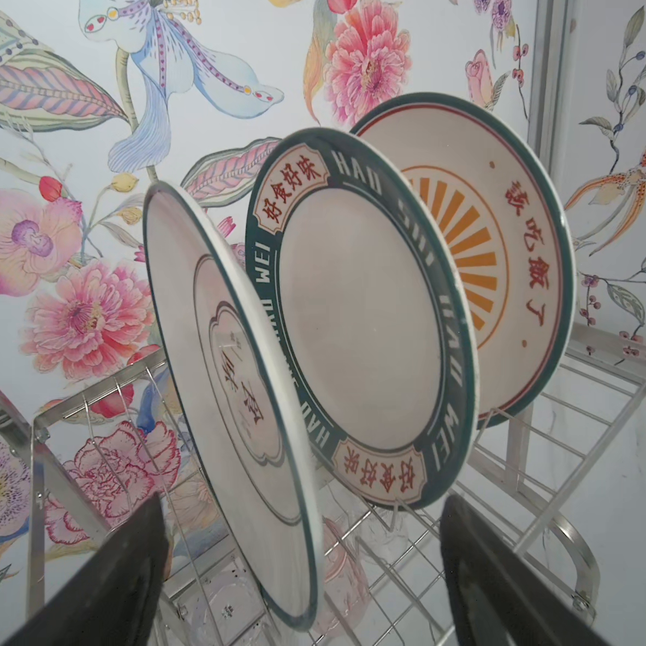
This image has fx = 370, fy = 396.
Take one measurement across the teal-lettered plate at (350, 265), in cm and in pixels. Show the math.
Physical span ≈ 17.6 cm
Edges: (300, 131), (436, 499)
Span in pixels = sqrt((436 - 300)^2 + (499 - 131)^2) = 392 px
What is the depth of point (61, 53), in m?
0.298
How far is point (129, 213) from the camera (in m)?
0.360
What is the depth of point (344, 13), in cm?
40.4
